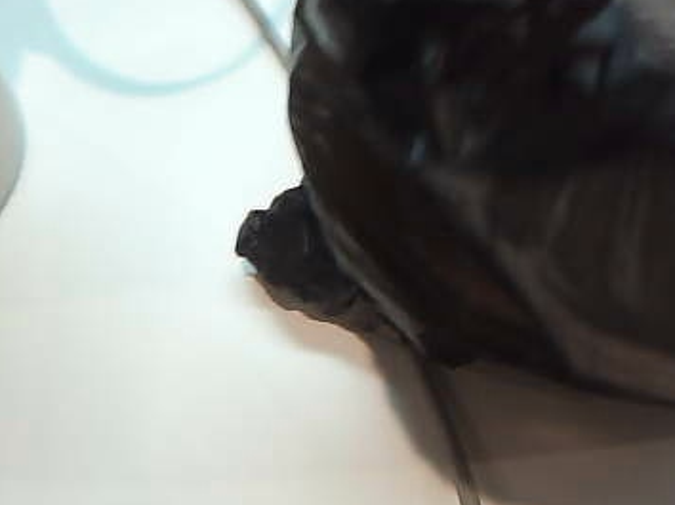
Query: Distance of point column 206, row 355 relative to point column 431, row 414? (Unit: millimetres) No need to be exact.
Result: That's roughly 113mm.
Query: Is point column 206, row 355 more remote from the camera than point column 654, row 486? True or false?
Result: True.
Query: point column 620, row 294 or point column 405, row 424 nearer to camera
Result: I'd say point column 620, row 294.
